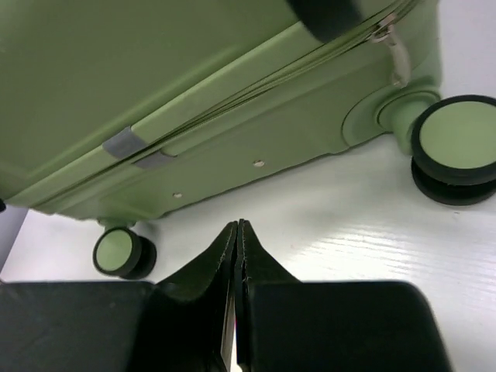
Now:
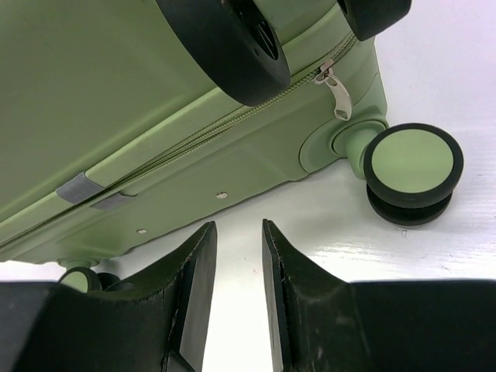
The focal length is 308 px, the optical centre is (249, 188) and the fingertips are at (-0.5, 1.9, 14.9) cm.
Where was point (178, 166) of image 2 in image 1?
[220, 127]
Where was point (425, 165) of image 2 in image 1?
[483, 140]
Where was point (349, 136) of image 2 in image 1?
[397, 109]
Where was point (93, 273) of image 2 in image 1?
[134, 235]
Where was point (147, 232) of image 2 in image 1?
[183, 197]
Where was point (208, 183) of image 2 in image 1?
[247, 149]
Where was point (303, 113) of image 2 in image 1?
[353, 79]
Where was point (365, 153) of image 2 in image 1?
[413, 126]
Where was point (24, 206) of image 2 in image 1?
[73, 158]
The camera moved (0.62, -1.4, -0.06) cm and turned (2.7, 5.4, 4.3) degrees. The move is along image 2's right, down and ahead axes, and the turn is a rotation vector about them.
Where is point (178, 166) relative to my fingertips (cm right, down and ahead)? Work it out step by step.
Match in image 1: (220, 127)
Lens distortion: small
Without the rotation = (220, 127) rotated by (-2.7, -5.4, -4.3) degrees = (187, 145)
Shift in y = 145 − 166 = -21 px
Pixels from centre = 145 − 188 = -43 px
Depth = (focal length × move down − pixels from centre × move ahead) / shift = (308 × (-1.4) − (-43) × (-0.06)) / (-21) = (-431.2 − 2.58) / (-21) = -433.78 / (-21) = 20.7 cm
Right of the camera = (x − centre x) × depth / focal length = (178 − 249) × 20.7 / 308 = -4.8 cm
Down from the camera = (y − centre y) × depth / focal length = (166 − 188) × 20.7 / 308 = -1.5 cm
Offset = (right, down, depth) − fingertips = (-4.8, -1.5, 20.7) − (-0.5, 1.9, 14.9) = (-4.3, -3.4, 5.8) cm
Between the fingers? no
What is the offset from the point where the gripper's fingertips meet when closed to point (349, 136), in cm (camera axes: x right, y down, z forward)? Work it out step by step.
Match in image 1: (397, 109)
Lens distortion: small, but the shift is too small to rely on once the turn is undone
Depth by eye ≈ 21.1 cm
Right of the camera = (x − centre x) × depth / focal length = (349 − 249) × 21.1 / 308 = 6.9 cm
Down from the camera = (y − centre y) × depth / focal length = (136 − 188) × 21.1 / 308 = -3.6 cm
Offset = (right, down, depth) − fingertips = (6.9, -3.6, 21.1) − (-0.5, 1.9, 14.9) = (7.4, -5.5, 6.2) cm
Between the fingers? no
